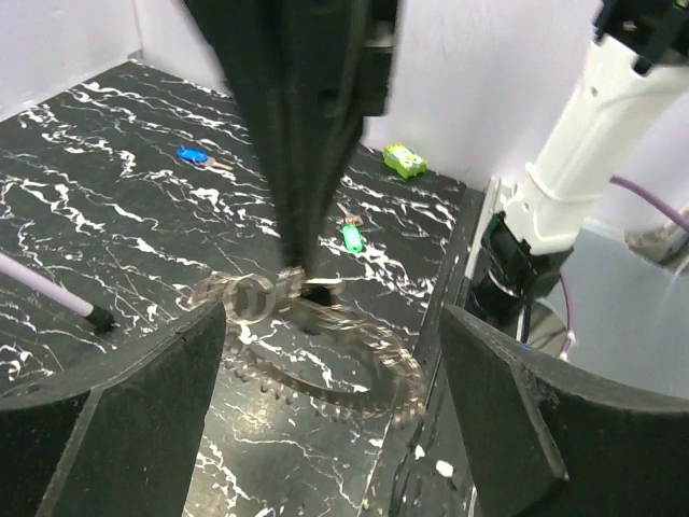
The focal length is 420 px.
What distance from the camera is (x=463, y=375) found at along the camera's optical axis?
120 mm

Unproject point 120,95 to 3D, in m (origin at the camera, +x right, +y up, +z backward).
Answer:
(-0.387, 0.298, -0.747)

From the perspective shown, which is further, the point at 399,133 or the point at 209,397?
the point at 399,133

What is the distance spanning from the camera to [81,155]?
2.052 ft

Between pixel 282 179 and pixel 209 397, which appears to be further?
pixel 282 179

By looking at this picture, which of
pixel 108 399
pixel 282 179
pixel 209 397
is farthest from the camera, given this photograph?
pixel 282 179

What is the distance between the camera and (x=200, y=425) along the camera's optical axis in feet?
0.402

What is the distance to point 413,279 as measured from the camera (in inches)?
22.42

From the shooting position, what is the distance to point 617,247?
68.8 centimetres

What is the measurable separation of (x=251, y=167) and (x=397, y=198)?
0.239 meters

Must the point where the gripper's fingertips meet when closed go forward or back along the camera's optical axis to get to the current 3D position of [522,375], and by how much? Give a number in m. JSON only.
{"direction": "back", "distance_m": 0.065}

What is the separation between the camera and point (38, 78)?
2.250ft

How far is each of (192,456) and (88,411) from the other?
5.8 centimetres

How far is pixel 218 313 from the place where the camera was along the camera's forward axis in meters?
0.139

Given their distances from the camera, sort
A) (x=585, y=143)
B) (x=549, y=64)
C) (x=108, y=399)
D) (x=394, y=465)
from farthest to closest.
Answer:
1. (x=549, y=64)
2. (x=394, y=465)
3. (x=585, y=143)
4. (x=108, y=399)

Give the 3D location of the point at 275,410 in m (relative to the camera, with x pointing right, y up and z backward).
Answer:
(-0.062, -0.150, -0.423)

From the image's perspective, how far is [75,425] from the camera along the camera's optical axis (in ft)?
0.208

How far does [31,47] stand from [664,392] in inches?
40.51

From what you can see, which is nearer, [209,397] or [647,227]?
[209,397]

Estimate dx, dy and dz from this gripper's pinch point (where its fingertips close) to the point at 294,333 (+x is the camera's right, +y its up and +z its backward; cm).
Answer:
(-4.7, -6.4, -33.6)

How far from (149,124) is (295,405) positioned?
0.538 metres

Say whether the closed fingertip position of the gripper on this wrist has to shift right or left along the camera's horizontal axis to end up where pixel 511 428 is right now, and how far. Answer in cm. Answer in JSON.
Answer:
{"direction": "right", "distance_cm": 3.9}

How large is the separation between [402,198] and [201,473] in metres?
0.477

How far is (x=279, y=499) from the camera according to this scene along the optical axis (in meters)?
0.372

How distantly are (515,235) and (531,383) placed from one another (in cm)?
39.4

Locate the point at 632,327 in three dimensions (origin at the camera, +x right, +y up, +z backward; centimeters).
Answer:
(40.9, -9.1, -57.6)

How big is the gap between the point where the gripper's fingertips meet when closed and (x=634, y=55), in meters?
0.297
